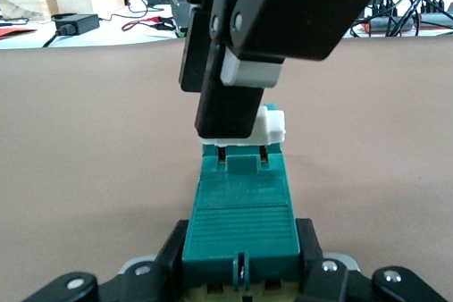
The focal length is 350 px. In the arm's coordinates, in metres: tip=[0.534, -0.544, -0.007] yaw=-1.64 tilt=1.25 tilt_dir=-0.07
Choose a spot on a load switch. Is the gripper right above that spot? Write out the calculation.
Load switch: pixel (241, 211)
Going straight down, the gripper lands at: (245, 238)
Offset right in the image ≈ 0.000 m
Offset up in the image ≈ -0.015 m (measured in the arm's xy plane; from this camera angle, the point appears above the landing spot)
Image right, in the arm's axes = (cos(yaw), sin(yaw)) = (cos(-1.64), sin(-1.64)) = (-0.069, -0.998)
Image up, in the arm's axes = (-sin(yaw), cos(yaw)) = (0.998, -0.069)
Move = offset right × image right + offset up × image up = 0.000 × (-0.069, -0.998) + (-0.015) × (0.998, -0.069) = (-0.015, 0.001) m
New position = tip + move = (0.534, -0.544) + (-0.015, 0.001) = (0.519, -0.543) m
Length of the move = √((-0.015)² + 0.001²) = 0.015 m
Lined up (within 0.02 m)? 0.015 < 0.02, so yes
